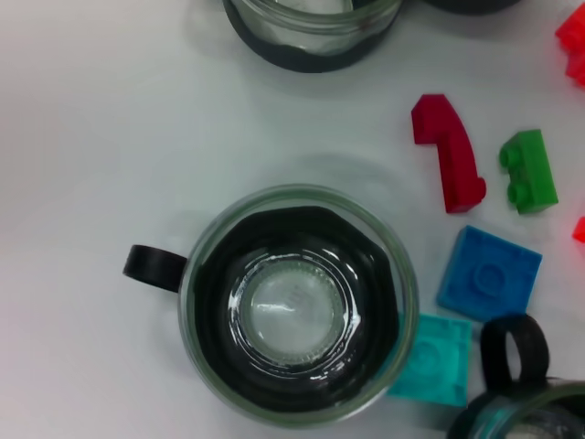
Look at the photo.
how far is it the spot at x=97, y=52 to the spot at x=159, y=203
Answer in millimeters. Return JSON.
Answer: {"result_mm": 73}
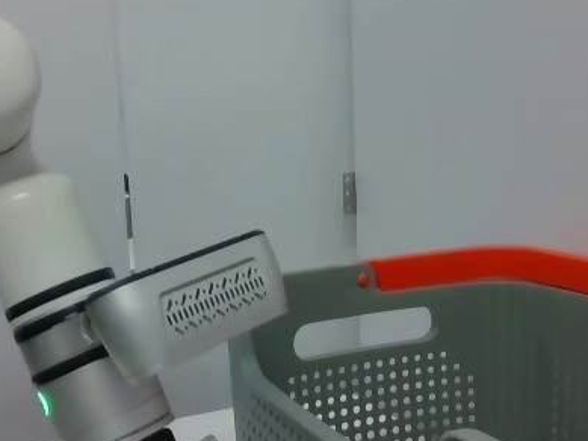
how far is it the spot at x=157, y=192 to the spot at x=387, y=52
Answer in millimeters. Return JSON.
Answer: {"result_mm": 272}
